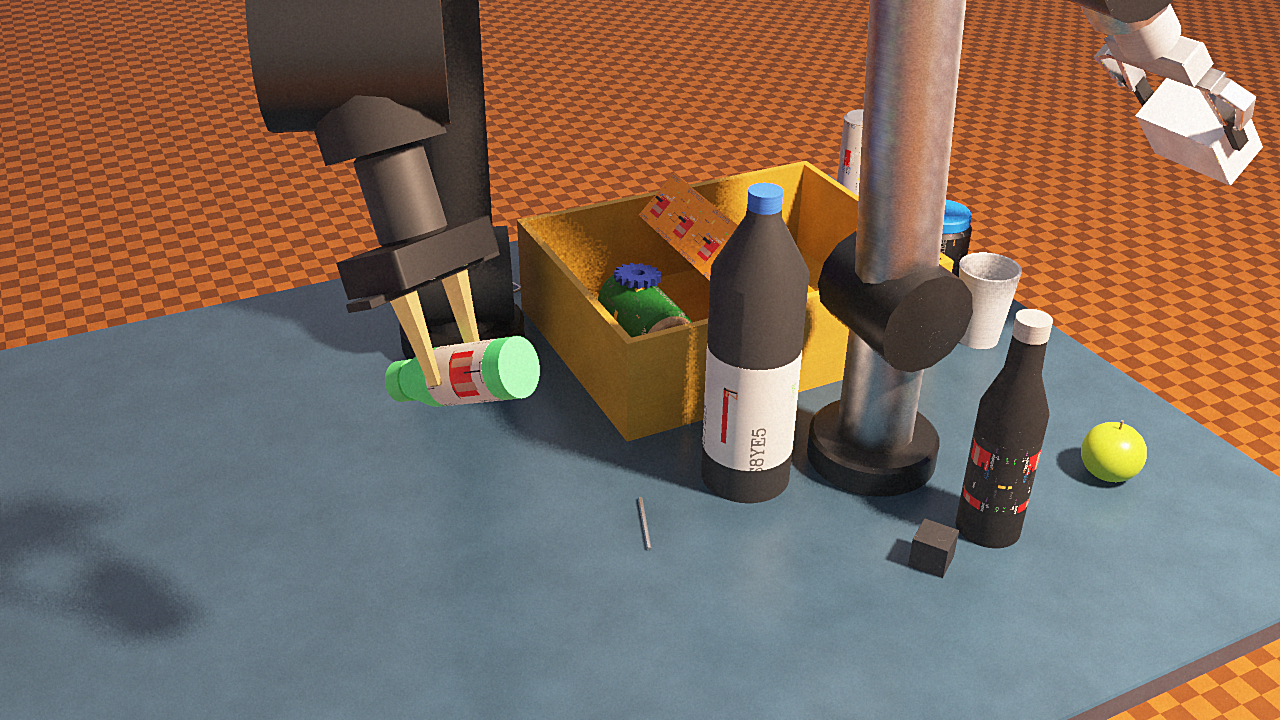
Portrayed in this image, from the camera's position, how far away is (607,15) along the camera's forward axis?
15.236 feet

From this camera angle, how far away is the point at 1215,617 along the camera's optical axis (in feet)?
3.374

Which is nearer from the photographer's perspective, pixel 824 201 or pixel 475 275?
pixel 475 275

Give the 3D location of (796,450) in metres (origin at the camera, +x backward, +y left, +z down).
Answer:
(-1.221, -0.161, 0.093)

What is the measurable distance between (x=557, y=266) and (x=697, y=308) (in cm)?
22.6

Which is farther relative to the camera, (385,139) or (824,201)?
(824,201)

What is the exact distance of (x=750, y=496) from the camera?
3.760ft

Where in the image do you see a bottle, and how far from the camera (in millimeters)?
(469, 373), 801 millimeters

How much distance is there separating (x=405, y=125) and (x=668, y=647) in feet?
1.595

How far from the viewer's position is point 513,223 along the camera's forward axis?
10.288 ft

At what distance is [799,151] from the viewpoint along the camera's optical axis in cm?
354.8

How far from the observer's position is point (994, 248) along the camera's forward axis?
3.040 m

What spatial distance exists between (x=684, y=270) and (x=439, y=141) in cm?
45.6

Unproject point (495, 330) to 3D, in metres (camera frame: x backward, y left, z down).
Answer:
(-1.346, 0.164, -0.033)

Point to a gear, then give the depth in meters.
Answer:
(637,275), 1.355 meters

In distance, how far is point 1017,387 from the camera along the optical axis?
1.017 metres

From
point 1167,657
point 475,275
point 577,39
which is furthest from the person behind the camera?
point 577,39

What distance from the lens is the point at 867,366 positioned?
111.3 cm

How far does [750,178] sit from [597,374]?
1.273 ft
